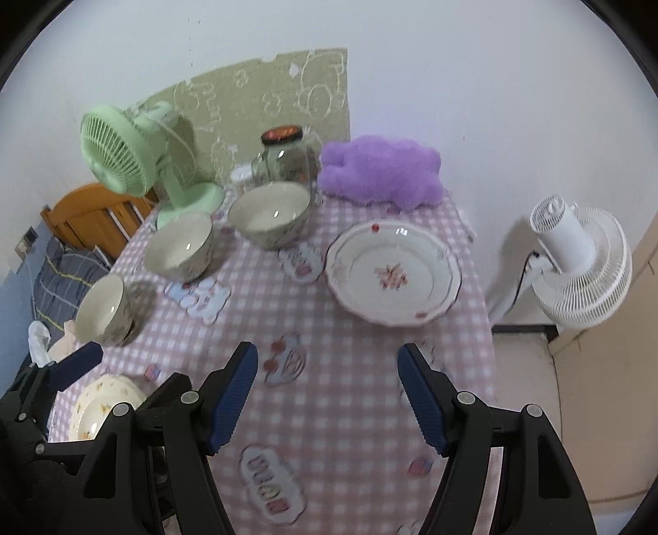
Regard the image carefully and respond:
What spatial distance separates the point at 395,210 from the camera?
0.433m

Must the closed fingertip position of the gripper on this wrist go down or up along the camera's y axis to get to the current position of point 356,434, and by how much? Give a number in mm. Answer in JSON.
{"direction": "down", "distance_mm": 120}

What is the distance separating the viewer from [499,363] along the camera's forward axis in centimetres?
92.3

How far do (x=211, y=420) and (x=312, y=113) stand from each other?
0.501 metres

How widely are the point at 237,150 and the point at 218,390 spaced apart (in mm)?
547

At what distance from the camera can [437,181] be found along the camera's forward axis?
39.8 centimetres

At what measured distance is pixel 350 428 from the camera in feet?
0.759

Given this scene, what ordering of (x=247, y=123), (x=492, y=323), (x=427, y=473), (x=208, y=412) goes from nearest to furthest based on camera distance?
(x=208, y=412), (x=427, y=473), (x=247, y=123), (x=492, y=323)

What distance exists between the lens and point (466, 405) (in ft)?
0.223

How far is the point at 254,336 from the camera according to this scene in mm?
306

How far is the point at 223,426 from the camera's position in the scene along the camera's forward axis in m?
0.072

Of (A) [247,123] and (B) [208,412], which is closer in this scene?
(B) [208,412]

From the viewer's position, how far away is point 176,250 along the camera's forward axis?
0.373m

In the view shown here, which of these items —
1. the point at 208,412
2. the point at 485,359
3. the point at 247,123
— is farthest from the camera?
the point at 247,123

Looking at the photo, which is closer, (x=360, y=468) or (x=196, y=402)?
(x=196, y=402)

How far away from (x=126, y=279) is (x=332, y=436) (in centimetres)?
47.4

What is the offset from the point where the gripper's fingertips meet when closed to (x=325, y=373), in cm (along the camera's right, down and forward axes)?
(-0.3, 6.5, 14.3)

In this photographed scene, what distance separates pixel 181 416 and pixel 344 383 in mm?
221

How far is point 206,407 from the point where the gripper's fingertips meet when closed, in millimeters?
72

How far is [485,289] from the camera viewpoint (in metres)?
0.742

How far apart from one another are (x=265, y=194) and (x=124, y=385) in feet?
1.176

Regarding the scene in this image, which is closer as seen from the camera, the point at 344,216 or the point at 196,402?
the point at 196,402

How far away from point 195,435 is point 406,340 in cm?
26.5

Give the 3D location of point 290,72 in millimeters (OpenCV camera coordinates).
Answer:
(-65, -381, 341)

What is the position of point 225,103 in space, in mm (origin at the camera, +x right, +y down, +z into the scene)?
(-206, -364, 393)

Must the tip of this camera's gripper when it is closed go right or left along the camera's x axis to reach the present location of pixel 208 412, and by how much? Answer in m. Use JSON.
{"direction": "left", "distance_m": 0.040}

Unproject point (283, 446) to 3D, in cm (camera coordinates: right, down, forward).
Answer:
(-4.5, 17.2, 22.3)
